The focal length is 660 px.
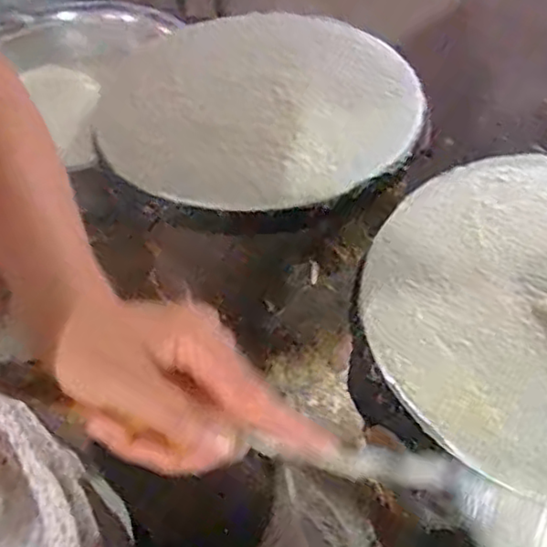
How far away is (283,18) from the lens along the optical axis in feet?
3.098

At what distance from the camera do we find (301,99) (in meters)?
0.794

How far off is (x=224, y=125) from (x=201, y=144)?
0.040 metres

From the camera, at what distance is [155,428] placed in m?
0.315

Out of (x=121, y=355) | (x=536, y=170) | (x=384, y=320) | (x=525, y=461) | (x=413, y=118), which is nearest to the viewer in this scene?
(x=121, y=355)

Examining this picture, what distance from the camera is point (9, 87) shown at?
0.419m

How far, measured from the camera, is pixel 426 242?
24.73 inches

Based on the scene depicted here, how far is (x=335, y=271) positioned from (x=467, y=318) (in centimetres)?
22.9

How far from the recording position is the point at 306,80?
0.833 metres

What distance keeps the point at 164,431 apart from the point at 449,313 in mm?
332

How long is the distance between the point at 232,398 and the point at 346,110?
1.826 ft

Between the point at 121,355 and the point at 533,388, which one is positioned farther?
the point at 533,388

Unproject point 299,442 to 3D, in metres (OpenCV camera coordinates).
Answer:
(0.013, 0.075, 0.287)

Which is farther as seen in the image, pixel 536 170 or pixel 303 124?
pixel 303 124

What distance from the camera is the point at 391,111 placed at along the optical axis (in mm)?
780

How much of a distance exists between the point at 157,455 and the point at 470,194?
45.8cm

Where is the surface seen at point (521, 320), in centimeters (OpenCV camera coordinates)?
(21.7, 4.1, 55.5)

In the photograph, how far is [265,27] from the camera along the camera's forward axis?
0.938 meters

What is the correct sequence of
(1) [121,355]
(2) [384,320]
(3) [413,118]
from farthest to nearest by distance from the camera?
(3) [413,118] → (2) [384,320] → (1) [121,355]

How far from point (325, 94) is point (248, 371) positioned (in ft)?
1.905

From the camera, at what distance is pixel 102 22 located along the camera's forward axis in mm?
1273

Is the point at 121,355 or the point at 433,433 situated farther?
the point at 433,433

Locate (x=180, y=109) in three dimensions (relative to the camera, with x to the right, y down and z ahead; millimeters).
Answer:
(-108, -196, 802)
